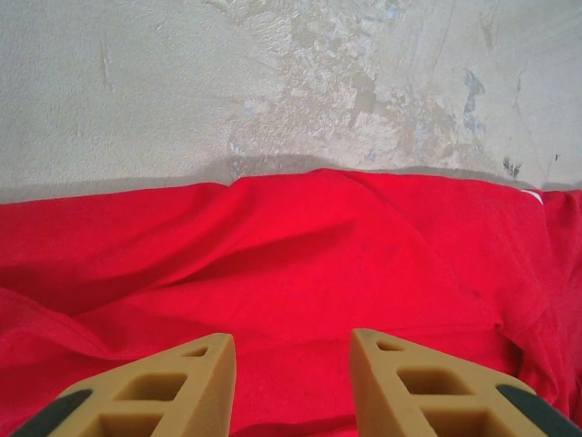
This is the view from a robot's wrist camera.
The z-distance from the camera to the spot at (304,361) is 21 cm.
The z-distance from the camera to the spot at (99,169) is 17 cm.
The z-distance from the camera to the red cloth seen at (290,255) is 20 cm.
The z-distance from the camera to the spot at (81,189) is 16 cm.
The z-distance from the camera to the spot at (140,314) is 15 cm.
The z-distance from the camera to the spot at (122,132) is 17 cm.
